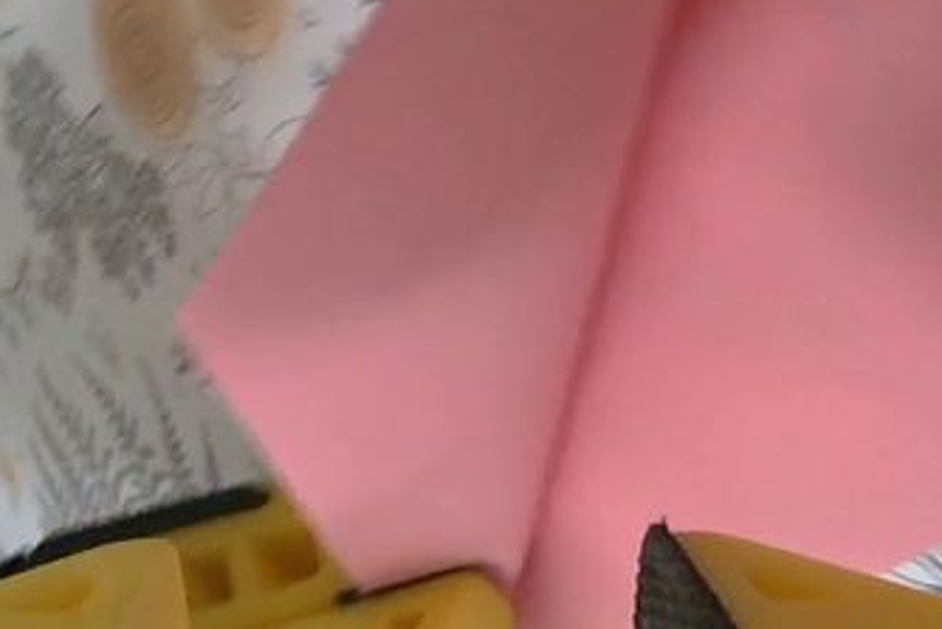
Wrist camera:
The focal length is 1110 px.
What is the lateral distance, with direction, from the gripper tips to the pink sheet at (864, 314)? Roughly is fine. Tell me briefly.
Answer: Approximately 5cm to the right.
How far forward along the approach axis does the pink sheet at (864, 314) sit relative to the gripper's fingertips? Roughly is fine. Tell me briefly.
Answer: About 4cm.
